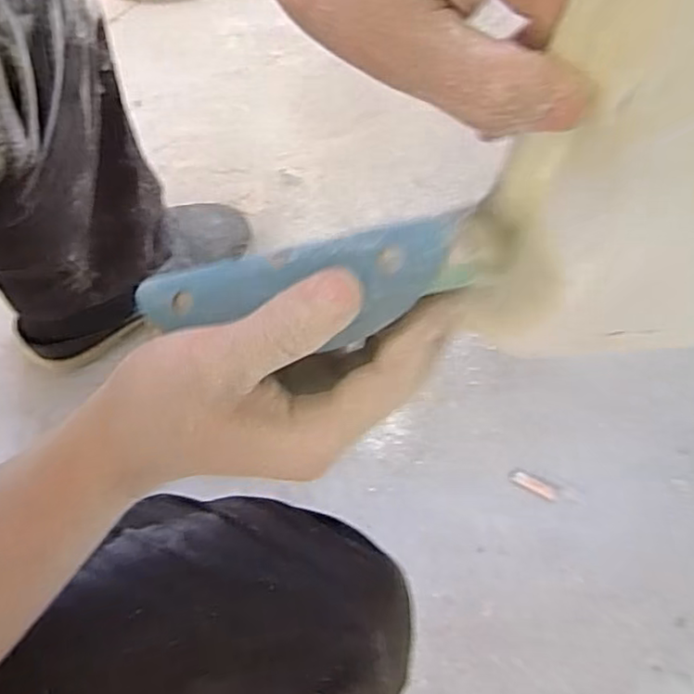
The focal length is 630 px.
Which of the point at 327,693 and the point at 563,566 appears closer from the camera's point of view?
the point at 327,693

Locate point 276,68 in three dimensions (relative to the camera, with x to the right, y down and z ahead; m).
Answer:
(-0.088, -0.344, 0.778)

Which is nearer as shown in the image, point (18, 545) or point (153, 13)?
point (18, 545)

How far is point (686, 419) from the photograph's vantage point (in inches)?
25.68

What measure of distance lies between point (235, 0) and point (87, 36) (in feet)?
1.79

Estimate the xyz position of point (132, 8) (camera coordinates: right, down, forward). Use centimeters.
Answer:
(-27.4, -43.1, 80.2)

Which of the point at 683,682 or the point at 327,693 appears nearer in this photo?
the point at 327,693

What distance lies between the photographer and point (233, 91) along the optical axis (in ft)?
2.53

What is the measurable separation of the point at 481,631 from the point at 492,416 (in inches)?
8.42

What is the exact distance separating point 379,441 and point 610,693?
32.7cm

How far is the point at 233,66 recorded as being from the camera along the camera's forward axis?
781 mm

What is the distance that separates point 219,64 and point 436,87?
698 millimetres

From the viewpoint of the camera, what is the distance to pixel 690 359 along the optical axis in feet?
2.14

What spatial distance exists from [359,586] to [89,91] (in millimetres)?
323

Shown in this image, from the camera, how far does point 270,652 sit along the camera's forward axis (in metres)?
0.33

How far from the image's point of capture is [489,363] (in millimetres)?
685

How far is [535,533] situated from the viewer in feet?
2.10

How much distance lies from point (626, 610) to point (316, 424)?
0.54 metres

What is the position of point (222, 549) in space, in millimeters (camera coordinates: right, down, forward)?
(-73, 118, 367)

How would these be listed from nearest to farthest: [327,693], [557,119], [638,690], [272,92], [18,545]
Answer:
[557,119], [18,545], [327,693], [638,690], [272,92]

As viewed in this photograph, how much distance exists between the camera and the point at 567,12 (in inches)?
6.33

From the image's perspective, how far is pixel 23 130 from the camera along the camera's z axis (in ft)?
0.97

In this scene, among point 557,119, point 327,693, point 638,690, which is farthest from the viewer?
point 638,690
